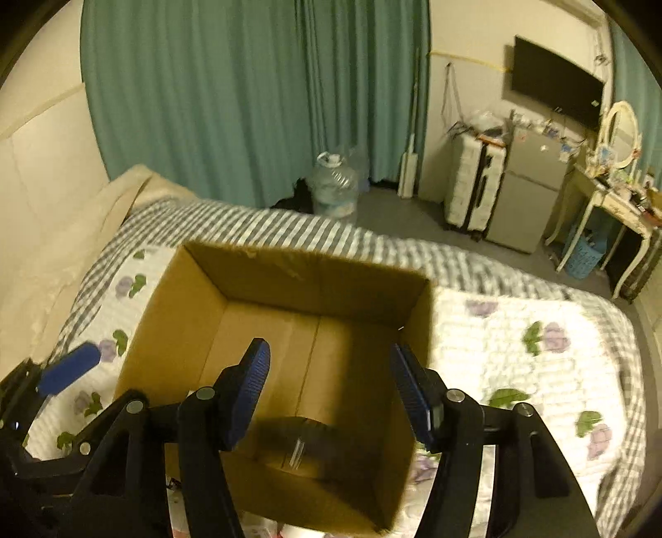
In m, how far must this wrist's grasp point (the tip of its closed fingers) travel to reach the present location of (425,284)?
0.091

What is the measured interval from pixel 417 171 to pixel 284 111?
3.572 feet

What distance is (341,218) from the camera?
4.989ft

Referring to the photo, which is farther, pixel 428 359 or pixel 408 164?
pixel 408 164

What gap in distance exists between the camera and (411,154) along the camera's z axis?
5.583 ft

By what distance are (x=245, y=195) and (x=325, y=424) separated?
147.2 cm

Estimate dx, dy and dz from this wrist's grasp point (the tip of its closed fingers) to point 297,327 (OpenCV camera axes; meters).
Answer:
(-0.037, 0.017, 0.142)

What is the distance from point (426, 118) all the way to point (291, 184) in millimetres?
1134

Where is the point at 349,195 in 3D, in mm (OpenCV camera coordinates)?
(108, -483, 1437)

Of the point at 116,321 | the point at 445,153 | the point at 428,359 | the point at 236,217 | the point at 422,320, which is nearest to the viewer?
the point at 428,359

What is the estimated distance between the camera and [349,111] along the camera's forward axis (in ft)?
5.507

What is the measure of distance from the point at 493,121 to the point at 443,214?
0.814 metres

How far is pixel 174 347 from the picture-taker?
205 mm

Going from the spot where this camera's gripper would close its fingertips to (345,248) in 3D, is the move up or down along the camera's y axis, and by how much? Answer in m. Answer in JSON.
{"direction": "up", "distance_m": 0.077}

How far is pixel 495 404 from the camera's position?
196 mm

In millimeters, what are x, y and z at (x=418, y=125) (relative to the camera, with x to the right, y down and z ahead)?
(637, -1110, 1538)

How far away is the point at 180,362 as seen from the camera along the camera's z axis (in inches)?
8.41

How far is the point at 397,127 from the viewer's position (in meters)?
1.634

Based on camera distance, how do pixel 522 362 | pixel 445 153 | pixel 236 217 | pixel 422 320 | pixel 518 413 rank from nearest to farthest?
1. pixel 518 413
2. pixel 422 320
3. pixel 522 362
4. pixel 236 217
5. pixel 445 153

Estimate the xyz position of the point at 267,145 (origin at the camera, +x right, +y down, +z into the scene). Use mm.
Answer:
(-409, -866, 1464)

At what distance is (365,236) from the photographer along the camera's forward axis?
376 mm

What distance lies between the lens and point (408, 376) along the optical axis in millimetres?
91

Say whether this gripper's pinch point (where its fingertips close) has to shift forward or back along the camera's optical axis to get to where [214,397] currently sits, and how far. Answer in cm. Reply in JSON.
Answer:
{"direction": "back", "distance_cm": 5.6}

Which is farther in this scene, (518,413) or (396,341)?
(396,341)

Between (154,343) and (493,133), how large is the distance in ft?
5.285

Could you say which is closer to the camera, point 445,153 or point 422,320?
point 422,320

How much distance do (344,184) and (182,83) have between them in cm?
104.3
